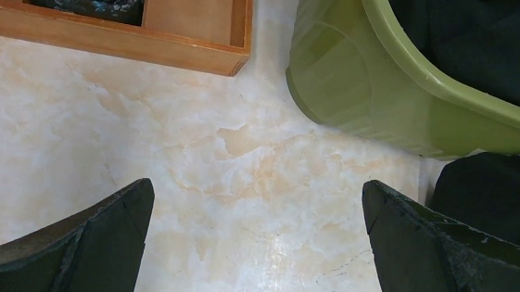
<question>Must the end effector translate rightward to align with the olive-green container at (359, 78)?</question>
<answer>yes</answer>
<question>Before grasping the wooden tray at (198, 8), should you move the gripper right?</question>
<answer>no</answer>
